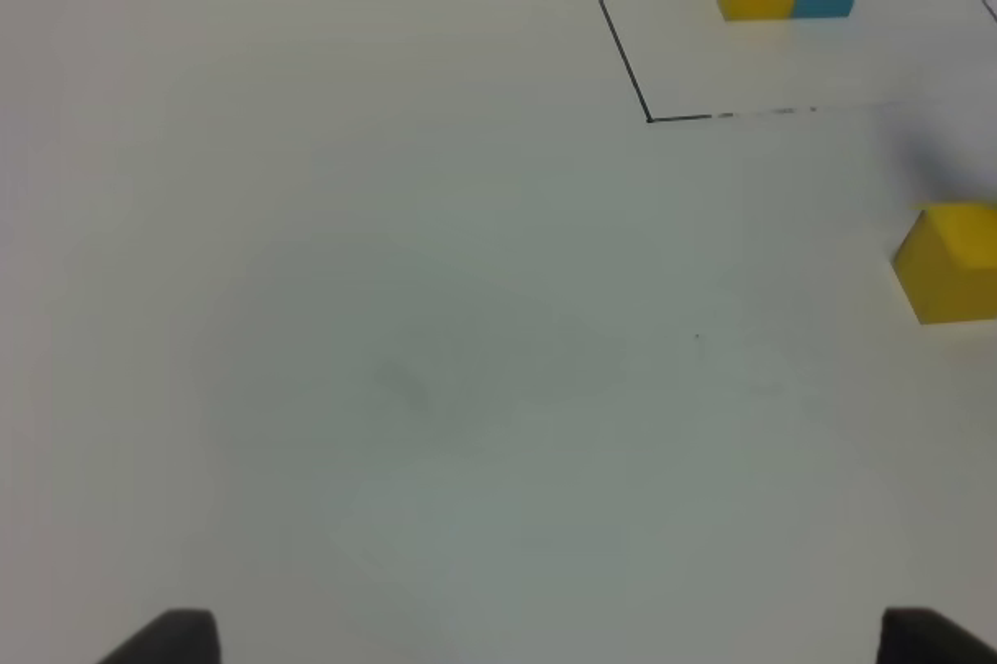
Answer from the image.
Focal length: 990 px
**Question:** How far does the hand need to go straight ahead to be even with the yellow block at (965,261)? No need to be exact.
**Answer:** 32 centimeters

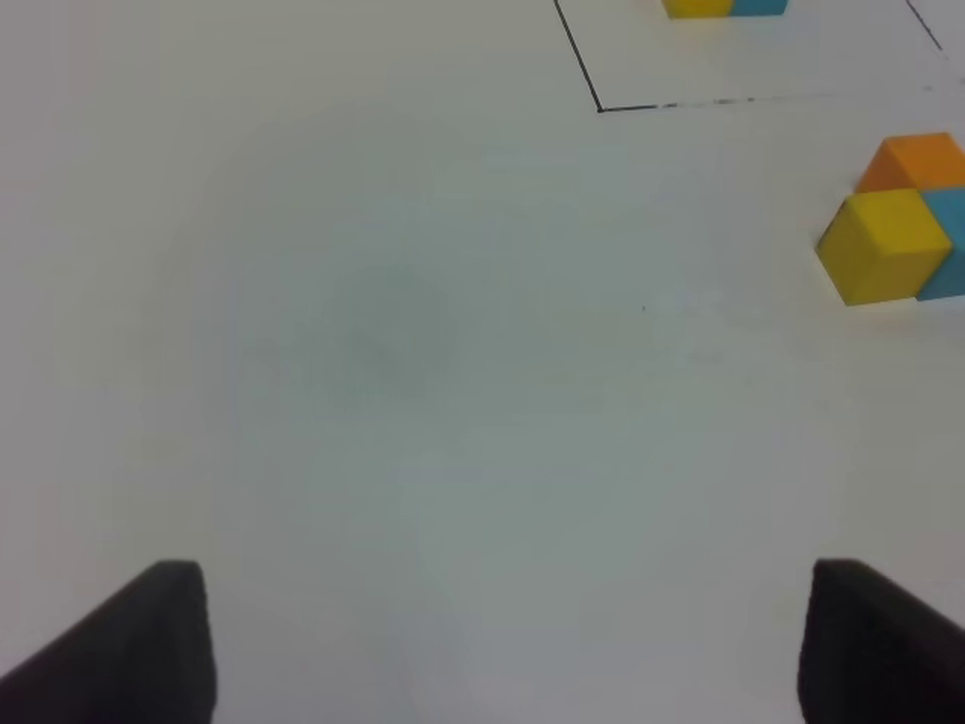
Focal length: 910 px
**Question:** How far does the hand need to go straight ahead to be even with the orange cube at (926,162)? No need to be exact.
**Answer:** 36 centimeters

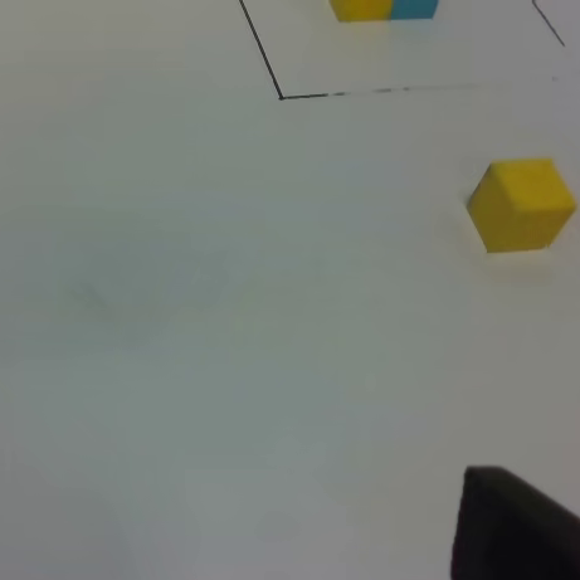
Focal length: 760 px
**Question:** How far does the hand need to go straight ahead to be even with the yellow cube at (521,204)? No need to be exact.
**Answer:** 32 centimeters

